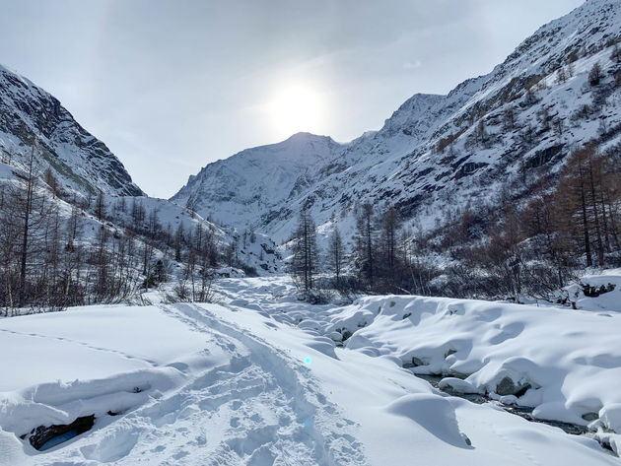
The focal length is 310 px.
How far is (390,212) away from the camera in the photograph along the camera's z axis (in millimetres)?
43625

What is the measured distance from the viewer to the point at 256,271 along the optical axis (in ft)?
245

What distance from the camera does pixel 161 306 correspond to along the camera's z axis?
12.4m

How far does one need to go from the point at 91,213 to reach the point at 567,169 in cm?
7779

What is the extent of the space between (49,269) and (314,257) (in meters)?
27.5

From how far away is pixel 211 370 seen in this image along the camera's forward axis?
5820mm

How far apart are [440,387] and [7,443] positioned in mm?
9614

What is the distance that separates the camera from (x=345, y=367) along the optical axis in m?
7.69

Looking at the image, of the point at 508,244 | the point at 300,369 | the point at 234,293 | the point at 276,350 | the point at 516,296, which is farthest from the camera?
the point at 234,293

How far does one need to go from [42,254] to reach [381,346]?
21.3 metres

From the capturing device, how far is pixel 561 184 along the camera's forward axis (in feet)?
80.1

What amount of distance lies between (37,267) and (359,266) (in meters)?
34.2

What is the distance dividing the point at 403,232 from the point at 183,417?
60.7m

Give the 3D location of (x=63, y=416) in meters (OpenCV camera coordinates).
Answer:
(-2.86, 2.12, 3.60)

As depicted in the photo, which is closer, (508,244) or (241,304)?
(241,304)

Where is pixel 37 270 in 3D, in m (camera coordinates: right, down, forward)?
(-15.33, 2.11, 17.47)

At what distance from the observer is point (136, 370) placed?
190 inches

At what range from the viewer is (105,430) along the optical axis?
12.1ft

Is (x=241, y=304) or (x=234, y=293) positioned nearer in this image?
(x=241, y=304)

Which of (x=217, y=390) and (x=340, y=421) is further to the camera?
(x=217, y=390)

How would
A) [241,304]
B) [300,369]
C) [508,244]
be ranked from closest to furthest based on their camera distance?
[300,369], [241,304], [508,244]

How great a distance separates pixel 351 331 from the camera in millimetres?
17844

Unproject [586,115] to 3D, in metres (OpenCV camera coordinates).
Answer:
(50.92, -21.68, 57.41)
